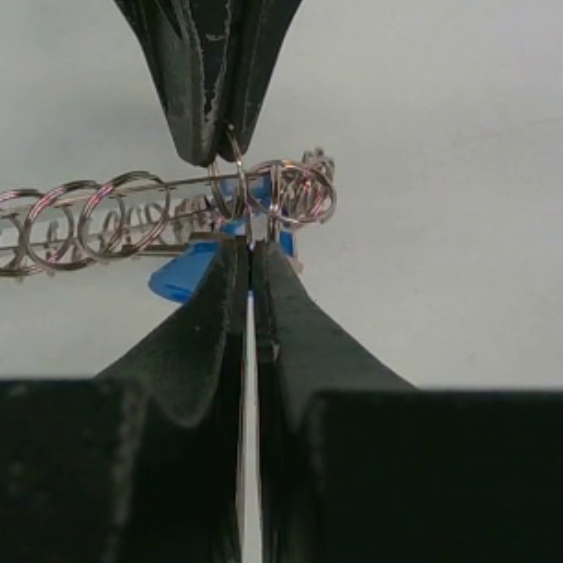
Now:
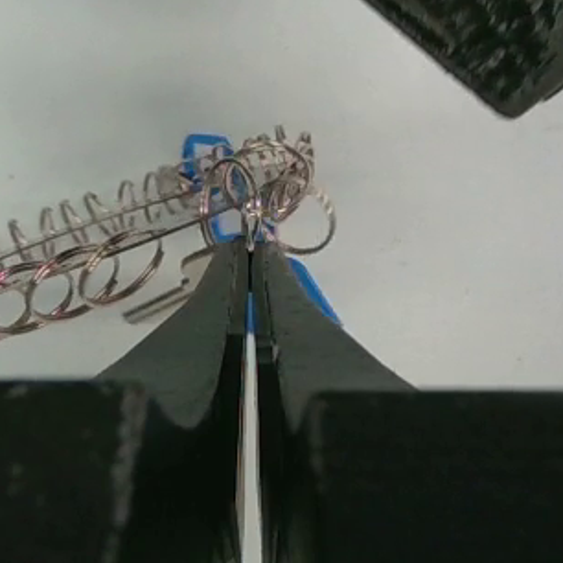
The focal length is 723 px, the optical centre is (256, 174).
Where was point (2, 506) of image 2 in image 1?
on the gripper
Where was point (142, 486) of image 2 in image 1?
on the gripper
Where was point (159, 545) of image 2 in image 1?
on the gripper
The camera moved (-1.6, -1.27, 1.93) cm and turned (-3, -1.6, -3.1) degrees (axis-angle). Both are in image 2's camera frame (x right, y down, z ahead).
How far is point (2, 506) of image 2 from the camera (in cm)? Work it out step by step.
In image 1: it moves with the camera, so can't triangulate
Depth: about 3.1 cm
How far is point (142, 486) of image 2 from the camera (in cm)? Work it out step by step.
In image 1: it moves with the camera, so can't triangulate
Depth: about 3.8 cm
